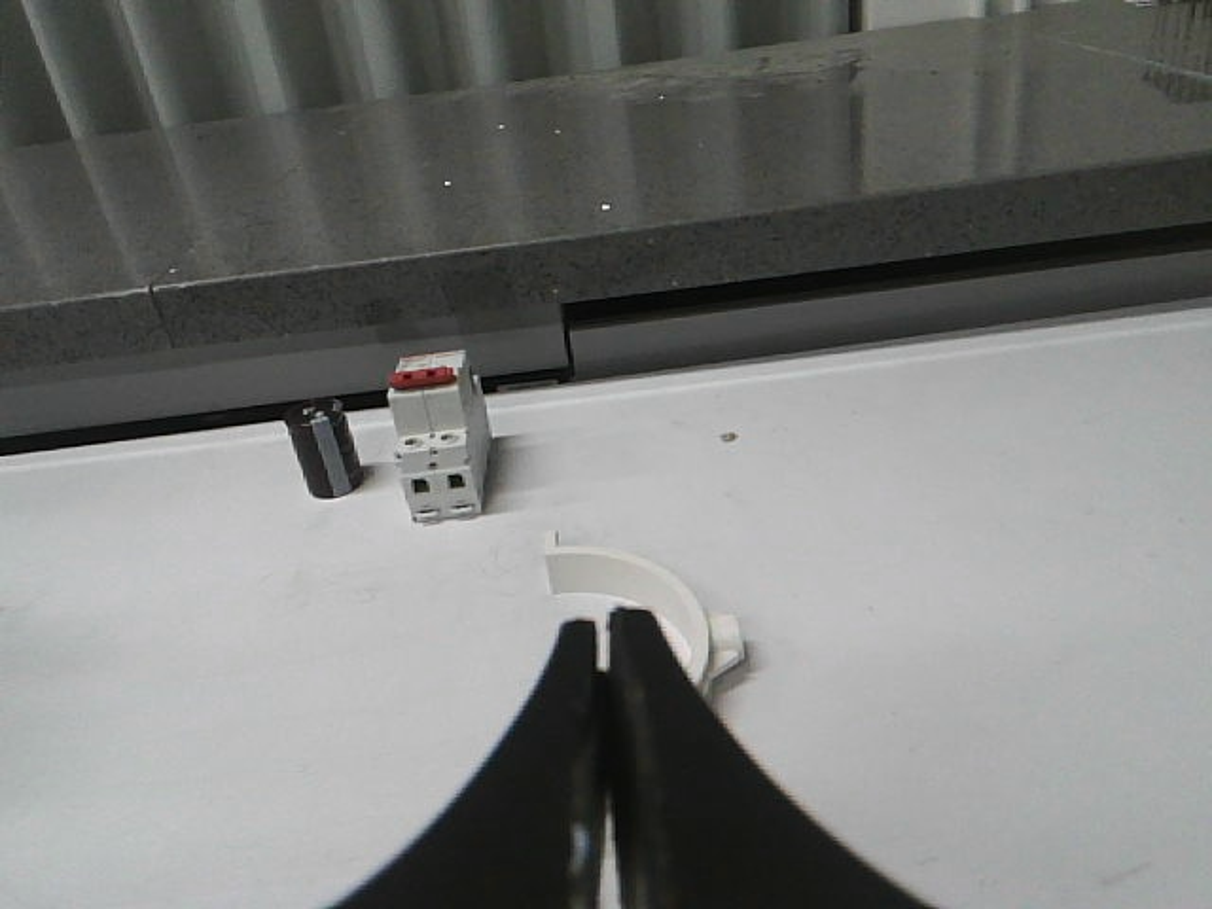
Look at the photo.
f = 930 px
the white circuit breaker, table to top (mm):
71
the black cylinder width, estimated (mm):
28
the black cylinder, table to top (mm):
46
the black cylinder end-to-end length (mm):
51
